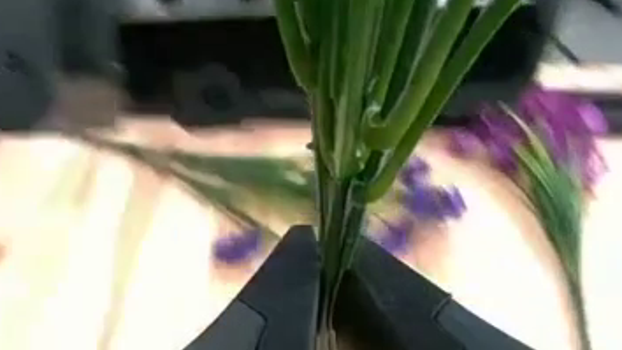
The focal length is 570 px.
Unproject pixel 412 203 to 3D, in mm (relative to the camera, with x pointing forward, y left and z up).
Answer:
(426, -74, -20)

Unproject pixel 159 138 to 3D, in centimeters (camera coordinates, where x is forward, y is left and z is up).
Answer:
(51.4, 13.9, 3.4)

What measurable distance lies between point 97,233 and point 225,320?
1.160 feet

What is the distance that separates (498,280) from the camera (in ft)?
1.255

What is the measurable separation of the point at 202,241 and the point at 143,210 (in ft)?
0.192

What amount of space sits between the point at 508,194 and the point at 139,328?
0.305m

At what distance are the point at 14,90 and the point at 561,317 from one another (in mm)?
339

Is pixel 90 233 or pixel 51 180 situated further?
pixel 51 180

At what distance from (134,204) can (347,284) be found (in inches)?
14.30

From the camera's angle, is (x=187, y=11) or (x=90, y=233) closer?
(x=187, y=11)

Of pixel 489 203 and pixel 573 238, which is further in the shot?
pixel 489 203

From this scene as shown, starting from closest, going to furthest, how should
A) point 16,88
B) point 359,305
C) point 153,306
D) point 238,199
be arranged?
point 359,305 → point 16,88 → point 153,306 → point 238,199

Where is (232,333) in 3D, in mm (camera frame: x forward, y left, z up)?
(66, 9, -18)

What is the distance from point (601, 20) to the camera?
385.5 centimetres

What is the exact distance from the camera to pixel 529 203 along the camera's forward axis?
463 mm

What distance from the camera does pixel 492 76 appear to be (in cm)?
16.6

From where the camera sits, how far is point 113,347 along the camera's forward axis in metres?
0.312

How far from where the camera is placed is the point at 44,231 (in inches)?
15.37

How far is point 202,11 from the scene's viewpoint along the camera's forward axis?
0.138m

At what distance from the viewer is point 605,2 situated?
417.8cm

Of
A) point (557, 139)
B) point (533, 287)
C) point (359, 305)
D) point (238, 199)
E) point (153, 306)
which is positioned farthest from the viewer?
point (557, 139)

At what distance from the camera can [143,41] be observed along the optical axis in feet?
0.477

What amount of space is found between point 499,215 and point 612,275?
3.36 inches
